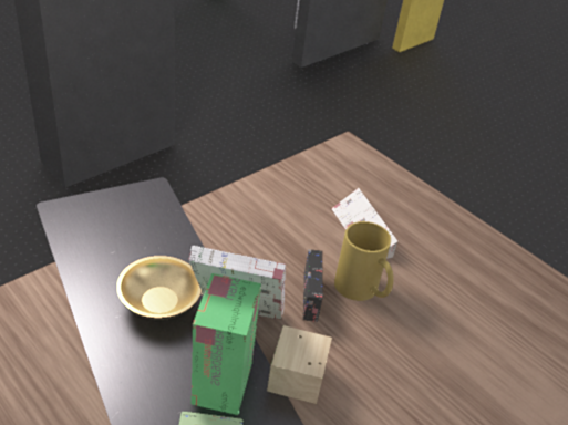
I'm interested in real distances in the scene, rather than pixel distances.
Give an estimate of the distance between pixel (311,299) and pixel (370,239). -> approx. 6.1 inches
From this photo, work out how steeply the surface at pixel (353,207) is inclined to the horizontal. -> approx. 38°
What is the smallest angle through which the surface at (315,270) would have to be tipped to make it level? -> approx. 0°
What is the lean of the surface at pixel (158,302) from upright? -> approx. 90°
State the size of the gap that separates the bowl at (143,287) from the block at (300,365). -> approx. 5.6 inches
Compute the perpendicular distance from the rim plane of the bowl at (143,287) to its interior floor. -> approx. 1.3 inches
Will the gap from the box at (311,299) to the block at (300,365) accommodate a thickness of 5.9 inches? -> nope
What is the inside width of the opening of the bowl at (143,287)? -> approx. 4.8 inches
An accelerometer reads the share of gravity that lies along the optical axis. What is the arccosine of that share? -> approx. 50°
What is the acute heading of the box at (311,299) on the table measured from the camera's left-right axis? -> approx. 88°
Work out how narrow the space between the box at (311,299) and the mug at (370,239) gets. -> approx. 1.1 inches
